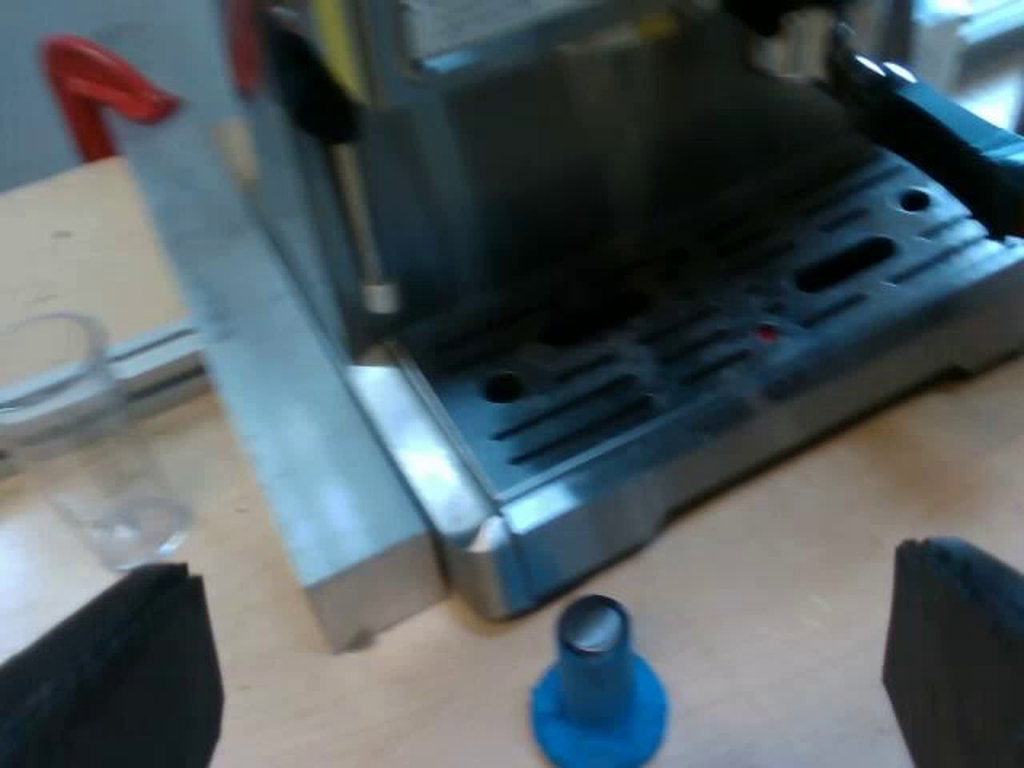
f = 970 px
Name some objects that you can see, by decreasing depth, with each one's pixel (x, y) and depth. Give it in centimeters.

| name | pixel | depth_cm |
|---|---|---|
| red clamp | [85, 77] | 64.0 |
| metal bar | [156, 372] | 49.5 |
| silver espresso machine | [487, 296] | 45.4 |
| metal bar | [351, 530] | 37.8 |
| red clamp | [245, 45] | 37.7 |
| clear plastic cup | [66, 421] | 36.9 |
| blue coffee tamper | [600, 704] | 33.1 |

